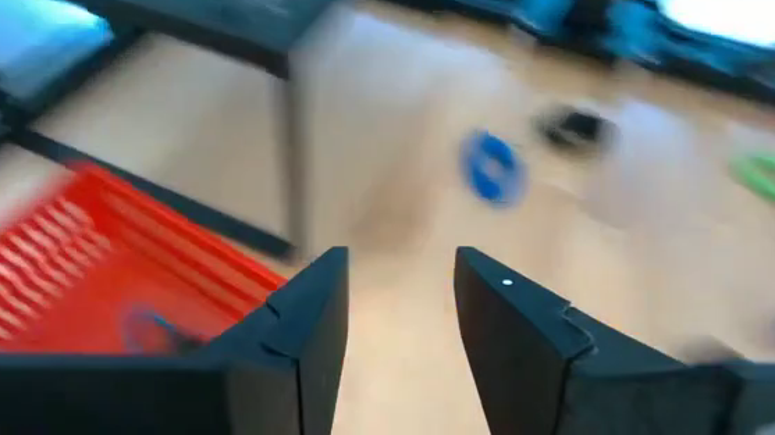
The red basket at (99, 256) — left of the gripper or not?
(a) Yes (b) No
(a) Yes
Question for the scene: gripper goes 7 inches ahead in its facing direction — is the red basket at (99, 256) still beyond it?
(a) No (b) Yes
(a) No
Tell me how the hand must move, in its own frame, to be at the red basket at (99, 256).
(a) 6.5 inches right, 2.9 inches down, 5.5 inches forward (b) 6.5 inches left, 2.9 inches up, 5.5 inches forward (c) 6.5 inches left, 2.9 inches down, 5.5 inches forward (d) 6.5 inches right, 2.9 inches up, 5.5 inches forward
(c) 6.5 inches left, 2.9 inches down, 5.5 inches forward
